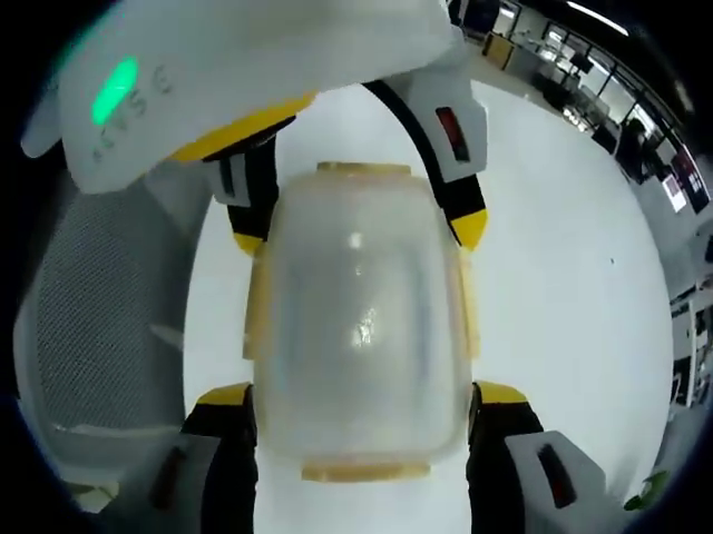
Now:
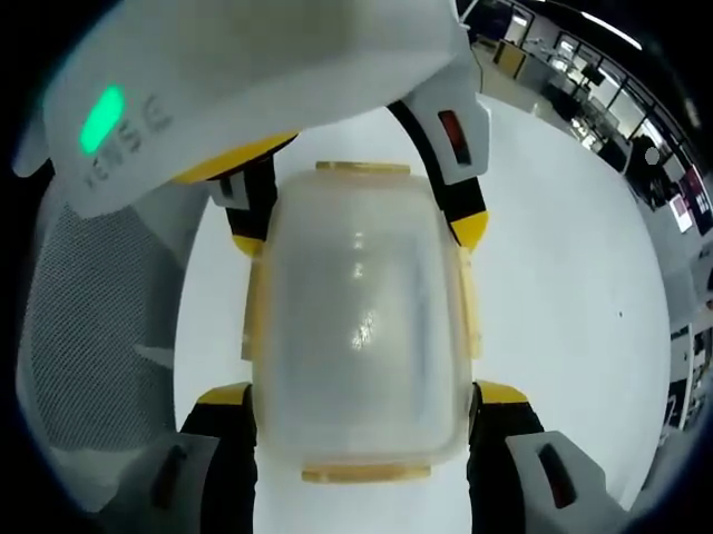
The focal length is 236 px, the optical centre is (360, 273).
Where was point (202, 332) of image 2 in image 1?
[218, 262]
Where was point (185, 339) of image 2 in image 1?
[201, 272]
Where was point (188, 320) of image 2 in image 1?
[206, 255]
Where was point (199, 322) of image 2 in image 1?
[217, 254]
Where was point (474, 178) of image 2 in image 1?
on the gripper
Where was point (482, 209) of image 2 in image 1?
on the gripper
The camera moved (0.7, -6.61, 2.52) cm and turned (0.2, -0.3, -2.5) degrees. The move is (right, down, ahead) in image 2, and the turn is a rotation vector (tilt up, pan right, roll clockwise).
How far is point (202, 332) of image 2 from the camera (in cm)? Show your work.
Same point in image 1: (218, 262)
Lens distortion: too large to triangulate
Depth ≈ 16.7 cm
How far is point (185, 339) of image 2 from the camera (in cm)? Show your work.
Same point in image 1: (201, 272)
Lens distortion: too large to triangulate
Depth ≈ 16.3 cm
